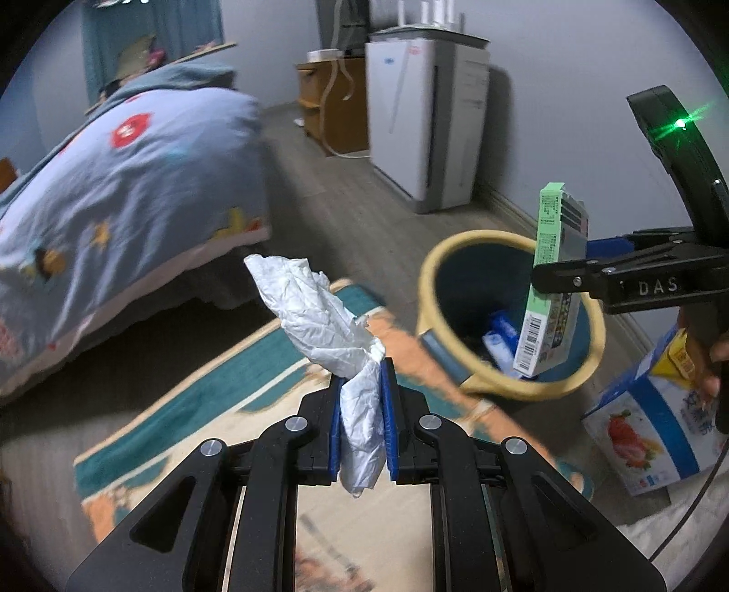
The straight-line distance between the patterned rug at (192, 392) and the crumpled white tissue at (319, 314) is 10.3 inches.
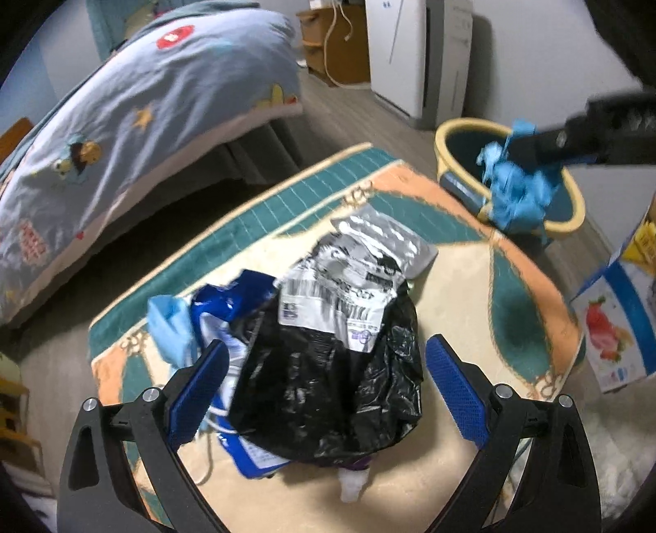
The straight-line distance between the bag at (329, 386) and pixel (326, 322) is 1.3 inches.
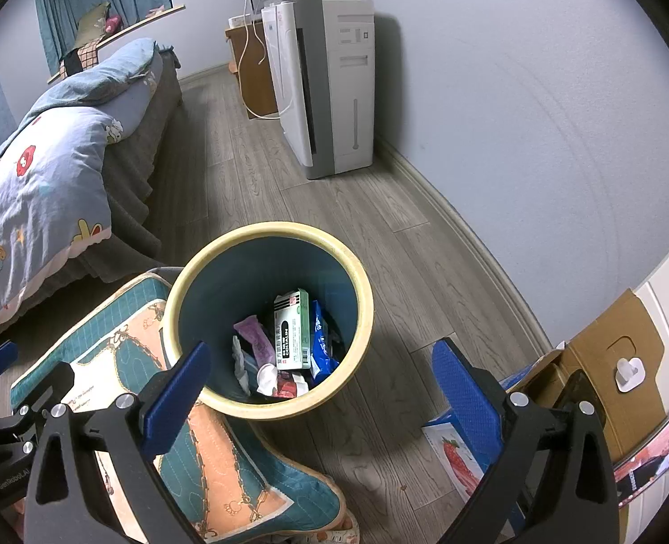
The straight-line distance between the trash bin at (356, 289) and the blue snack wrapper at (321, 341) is 5.7 inches.
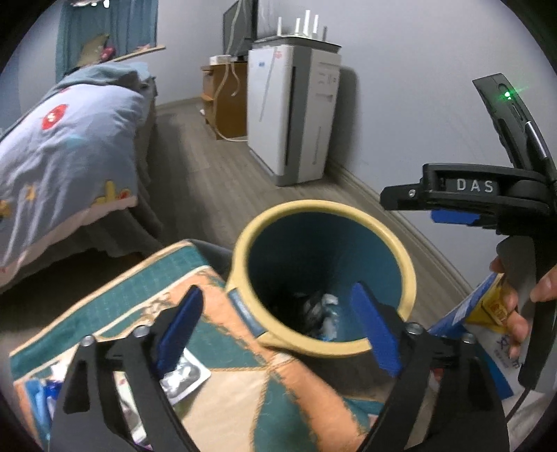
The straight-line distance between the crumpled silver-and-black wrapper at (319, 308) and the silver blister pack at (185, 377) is 12.1 inches.
